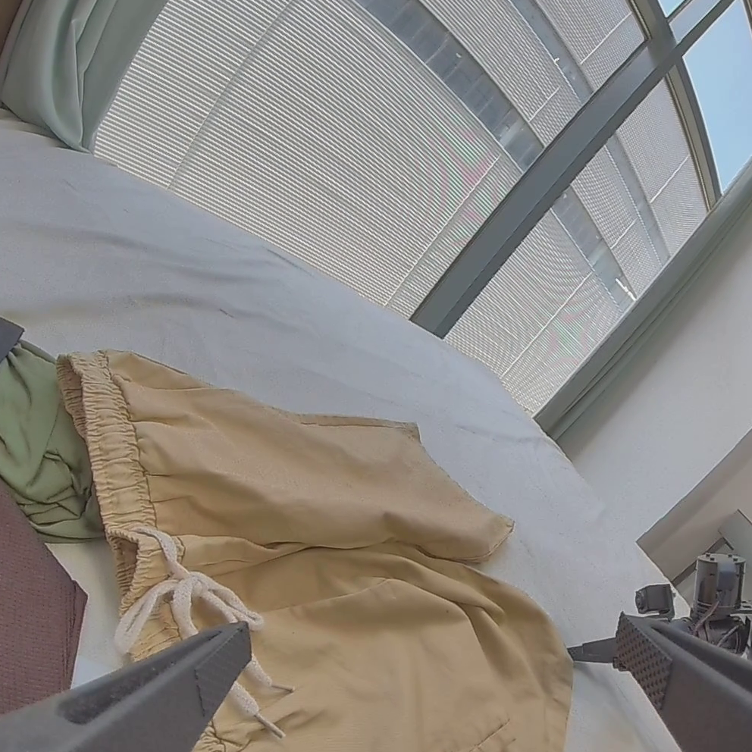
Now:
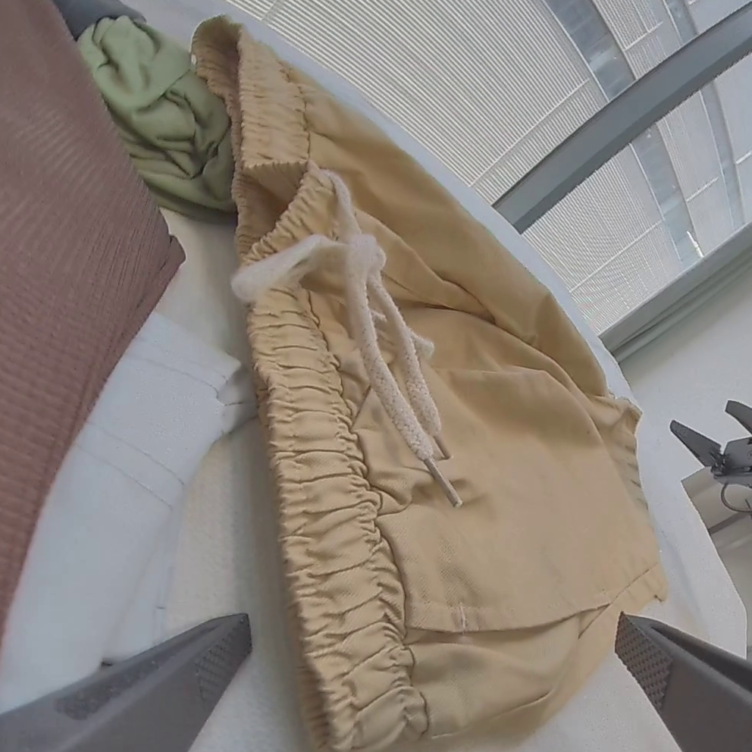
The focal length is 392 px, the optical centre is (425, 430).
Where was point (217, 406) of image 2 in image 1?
hidden
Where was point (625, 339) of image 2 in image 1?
[570, 404]
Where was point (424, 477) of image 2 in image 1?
[256, 725]
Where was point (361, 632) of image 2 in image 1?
out of view
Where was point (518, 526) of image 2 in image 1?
[352, 729]
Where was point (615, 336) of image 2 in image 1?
[559, 404]
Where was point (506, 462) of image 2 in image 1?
[355, 668]
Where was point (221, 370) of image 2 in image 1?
hidden
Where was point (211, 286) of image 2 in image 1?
[109, 609]
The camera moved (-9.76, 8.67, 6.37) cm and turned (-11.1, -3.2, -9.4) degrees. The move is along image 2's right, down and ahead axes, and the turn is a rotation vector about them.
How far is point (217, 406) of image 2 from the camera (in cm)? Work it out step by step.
Match in image 1: hidden, so can't triangulate
Depth ≈ 9.2 cm
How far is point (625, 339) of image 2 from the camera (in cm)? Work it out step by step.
Match in image 1: (570, 404)
Lens distortion: too large to triangulate
Depth ≈ 194.5 cm
